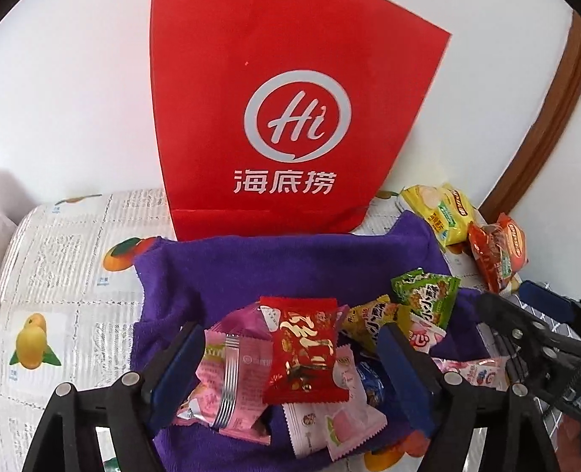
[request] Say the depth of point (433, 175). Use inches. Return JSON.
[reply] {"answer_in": 17.4}
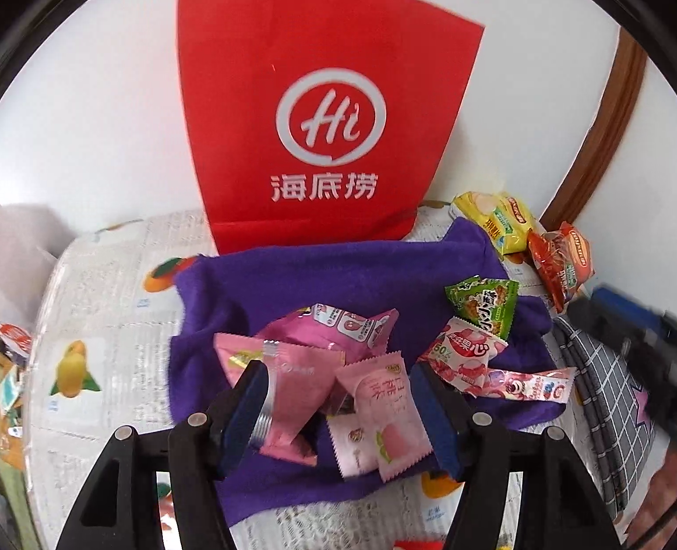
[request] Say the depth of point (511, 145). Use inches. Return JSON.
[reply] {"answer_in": 14.2}
